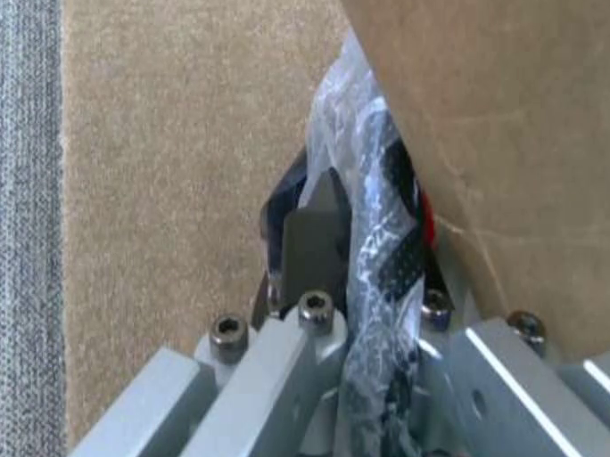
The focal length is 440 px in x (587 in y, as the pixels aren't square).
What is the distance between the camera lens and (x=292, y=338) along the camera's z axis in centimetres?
9.0

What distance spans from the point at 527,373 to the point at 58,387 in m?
0.387

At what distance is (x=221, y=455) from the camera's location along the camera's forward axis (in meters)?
0.067

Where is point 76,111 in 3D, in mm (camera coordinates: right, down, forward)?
(-218, -84, 407)

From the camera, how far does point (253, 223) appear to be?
1.425ft

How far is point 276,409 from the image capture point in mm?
77

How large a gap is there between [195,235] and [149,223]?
0.043m

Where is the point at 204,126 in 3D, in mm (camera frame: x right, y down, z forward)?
(-102, -78, 440)

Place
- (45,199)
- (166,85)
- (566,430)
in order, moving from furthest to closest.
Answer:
(166,85)
(45,199)
(566,430)

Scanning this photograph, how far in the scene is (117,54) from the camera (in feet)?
1.409

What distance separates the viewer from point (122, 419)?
0.073m

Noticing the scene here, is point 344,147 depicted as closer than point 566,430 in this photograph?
No

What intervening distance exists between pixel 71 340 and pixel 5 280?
69 mm

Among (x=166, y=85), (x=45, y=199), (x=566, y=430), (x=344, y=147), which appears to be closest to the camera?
(x=566, y=430)

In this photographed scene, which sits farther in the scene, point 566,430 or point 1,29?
point 1,29

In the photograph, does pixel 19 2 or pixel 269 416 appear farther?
pixel 19 2

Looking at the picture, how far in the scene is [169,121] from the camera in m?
0.431

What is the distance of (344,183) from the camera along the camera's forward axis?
131 mm

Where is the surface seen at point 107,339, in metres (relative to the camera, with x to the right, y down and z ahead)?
(-0.171, 0.072, 0.378)

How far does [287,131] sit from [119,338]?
8.81 inches

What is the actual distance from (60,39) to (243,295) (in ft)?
0.866

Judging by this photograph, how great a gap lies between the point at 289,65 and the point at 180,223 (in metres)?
0.181

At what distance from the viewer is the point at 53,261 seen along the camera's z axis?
38.3 cm
